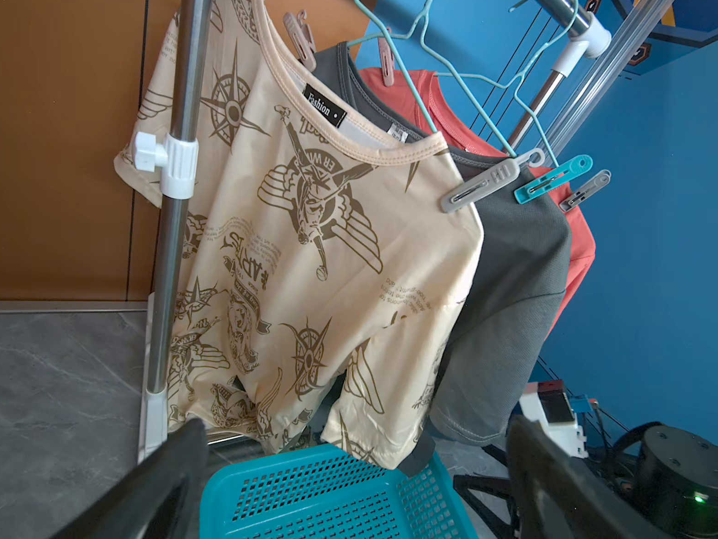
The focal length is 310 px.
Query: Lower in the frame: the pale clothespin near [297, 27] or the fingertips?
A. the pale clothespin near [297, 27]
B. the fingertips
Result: B
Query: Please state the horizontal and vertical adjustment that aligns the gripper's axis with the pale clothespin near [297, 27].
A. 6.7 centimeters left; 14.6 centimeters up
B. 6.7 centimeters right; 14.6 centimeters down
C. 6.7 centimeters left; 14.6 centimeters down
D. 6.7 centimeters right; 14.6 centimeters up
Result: A
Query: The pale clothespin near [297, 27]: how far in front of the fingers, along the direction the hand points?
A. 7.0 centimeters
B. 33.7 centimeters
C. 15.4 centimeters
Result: B
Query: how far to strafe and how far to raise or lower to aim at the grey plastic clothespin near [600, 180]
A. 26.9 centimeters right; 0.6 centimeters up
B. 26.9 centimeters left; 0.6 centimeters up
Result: A
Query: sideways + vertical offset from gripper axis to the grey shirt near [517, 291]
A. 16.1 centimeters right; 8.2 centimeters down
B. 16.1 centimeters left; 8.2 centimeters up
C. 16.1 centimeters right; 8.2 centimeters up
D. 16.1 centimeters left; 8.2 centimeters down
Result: A
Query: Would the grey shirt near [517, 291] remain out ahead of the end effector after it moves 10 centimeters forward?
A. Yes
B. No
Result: A
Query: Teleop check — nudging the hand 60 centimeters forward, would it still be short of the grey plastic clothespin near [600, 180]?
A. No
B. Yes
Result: A
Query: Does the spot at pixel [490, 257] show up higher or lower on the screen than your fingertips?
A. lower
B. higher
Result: B
